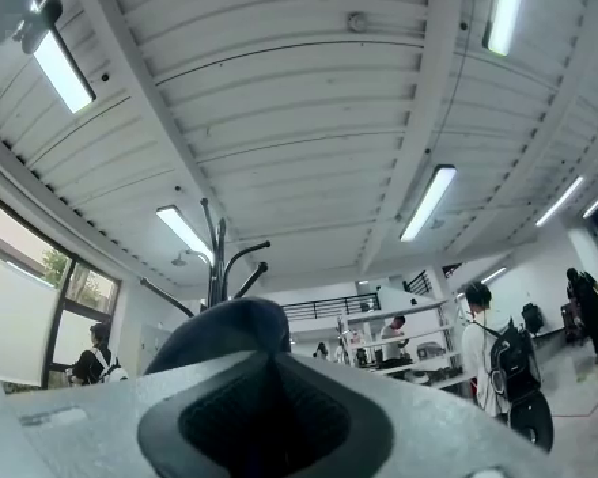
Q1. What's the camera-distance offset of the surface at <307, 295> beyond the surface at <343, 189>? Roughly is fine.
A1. 4.5 m.

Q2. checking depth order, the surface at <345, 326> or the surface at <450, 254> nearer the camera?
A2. The surface at <345, 326>.

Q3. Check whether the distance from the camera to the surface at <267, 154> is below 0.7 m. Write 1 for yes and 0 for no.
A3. 0

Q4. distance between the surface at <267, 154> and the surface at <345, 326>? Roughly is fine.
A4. 2.4 m.

